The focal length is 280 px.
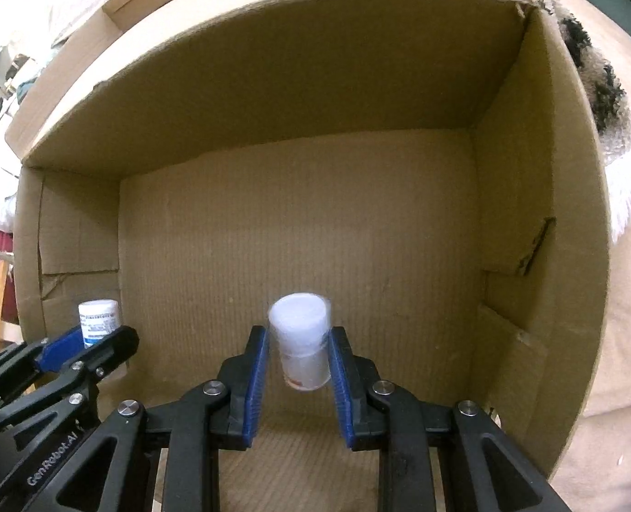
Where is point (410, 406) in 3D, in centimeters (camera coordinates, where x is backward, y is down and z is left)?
(-6.7, 4.1, -2.7)

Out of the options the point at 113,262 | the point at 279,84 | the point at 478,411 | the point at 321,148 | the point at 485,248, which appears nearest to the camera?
the point at 478,411

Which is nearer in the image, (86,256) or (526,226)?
(526,226)

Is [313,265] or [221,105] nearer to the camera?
[221,105]

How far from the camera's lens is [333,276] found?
0.155 m

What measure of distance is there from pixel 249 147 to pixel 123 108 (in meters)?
0.086

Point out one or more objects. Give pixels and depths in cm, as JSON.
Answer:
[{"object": "red-label bottle", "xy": [301, 345], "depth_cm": 11.5}]

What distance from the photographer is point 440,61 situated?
7.5cm

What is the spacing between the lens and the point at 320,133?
0.152 meters

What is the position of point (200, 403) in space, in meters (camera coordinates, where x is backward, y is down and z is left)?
(-0.065, 0.041, 0.031)

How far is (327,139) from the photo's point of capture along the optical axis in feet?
0.503

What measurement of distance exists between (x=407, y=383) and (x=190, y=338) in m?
0.147

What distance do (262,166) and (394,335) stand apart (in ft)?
0.409

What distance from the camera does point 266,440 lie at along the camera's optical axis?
135mm

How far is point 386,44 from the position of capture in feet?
0.233

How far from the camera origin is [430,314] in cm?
14.1

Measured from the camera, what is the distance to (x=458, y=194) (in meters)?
0.136

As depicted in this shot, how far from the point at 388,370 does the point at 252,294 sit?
0.092 m
